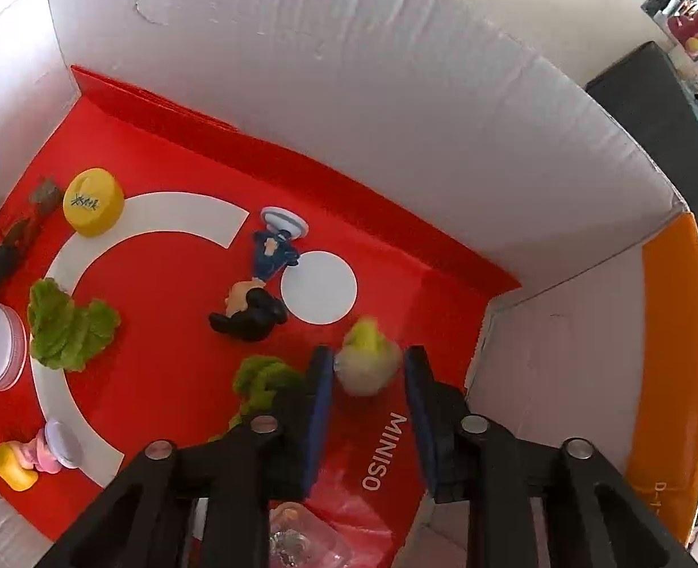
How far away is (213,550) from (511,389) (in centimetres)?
11.7

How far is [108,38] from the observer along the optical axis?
0.312ft

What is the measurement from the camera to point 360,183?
0.131 m

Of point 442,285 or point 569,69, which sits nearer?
point 442,285

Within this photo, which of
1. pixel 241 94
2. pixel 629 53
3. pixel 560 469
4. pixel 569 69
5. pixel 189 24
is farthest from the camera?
pixel 569 69

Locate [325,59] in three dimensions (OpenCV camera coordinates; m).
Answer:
(-0.008, -0.066, 0.089)

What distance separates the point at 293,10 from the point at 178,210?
98 mm

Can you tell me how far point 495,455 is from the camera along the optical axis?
0.064 m

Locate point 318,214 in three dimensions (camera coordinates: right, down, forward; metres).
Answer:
(-0.014, -0.031, 0.152)

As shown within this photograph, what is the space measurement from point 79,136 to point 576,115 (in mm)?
217

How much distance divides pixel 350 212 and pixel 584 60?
111.5 centimetres

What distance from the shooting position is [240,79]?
10.5 cm

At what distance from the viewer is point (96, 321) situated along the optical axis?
0.107m

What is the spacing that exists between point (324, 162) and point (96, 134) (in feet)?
0.419

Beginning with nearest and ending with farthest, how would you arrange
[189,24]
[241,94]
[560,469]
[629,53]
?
[560,469] → [189,24] → [241,94] → [629,53]

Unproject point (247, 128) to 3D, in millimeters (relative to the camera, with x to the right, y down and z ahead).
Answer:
(-41, -61, 125)

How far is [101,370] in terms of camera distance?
11.4cm

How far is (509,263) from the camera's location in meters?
0.133

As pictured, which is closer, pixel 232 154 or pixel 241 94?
pixel 241 94

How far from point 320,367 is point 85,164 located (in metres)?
0.153

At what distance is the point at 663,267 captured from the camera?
0.072m

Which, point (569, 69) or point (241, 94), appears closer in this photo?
point (241, 94)

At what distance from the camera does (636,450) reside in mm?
57
